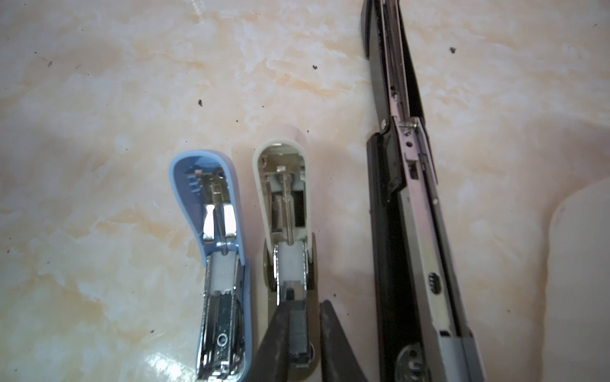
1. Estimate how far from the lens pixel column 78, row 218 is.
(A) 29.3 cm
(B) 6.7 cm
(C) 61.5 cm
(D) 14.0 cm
D
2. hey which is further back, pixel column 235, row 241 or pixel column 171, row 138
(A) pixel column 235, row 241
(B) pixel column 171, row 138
B
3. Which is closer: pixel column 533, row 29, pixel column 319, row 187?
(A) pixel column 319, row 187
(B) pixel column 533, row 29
A
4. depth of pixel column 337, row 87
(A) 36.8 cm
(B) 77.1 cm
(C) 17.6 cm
C
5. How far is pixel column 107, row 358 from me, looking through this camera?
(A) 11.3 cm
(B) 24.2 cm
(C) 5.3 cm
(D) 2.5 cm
A
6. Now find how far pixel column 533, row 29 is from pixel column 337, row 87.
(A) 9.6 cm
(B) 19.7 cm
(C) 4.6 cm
B
